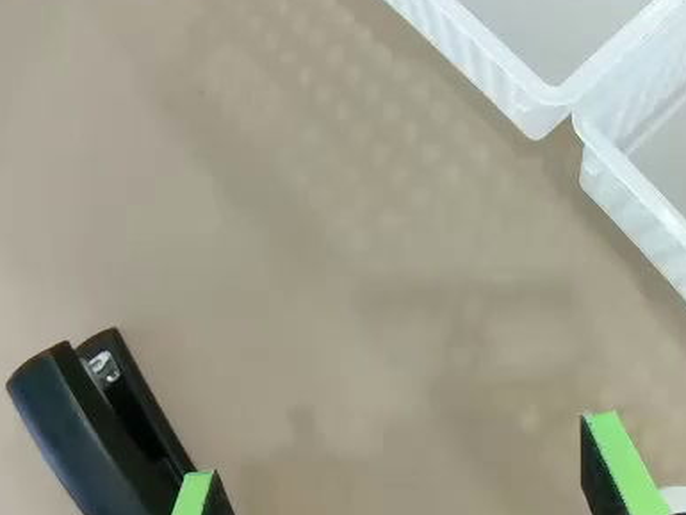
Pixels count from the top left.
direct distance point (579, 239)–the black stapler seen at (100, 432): 19.2 cm
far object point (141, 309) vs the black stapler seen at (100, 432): point (141, 309)
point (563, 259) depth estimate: 23.6 cm
